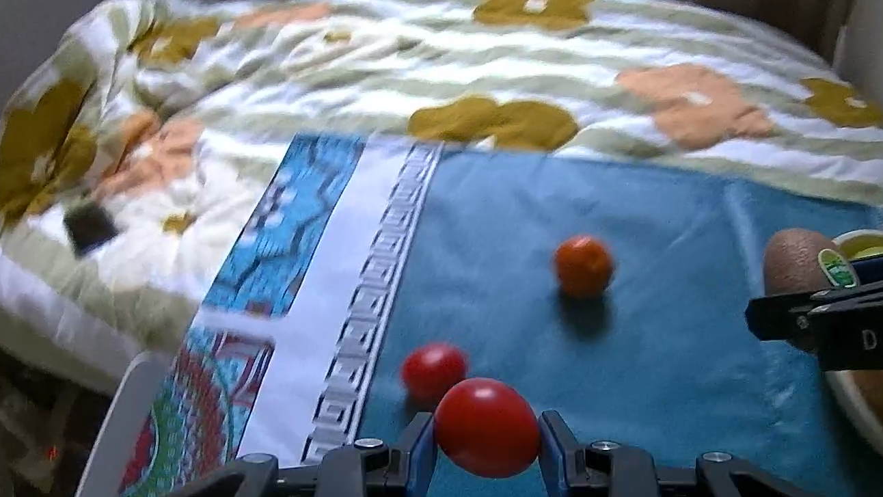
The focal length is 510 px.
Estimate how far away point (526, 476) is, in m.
0.24
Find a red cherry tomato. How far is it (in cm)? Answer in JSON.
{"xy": [488, 433], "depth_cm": 13.4}
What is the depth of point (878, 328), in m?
0.12
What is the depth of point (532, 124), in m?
0.73
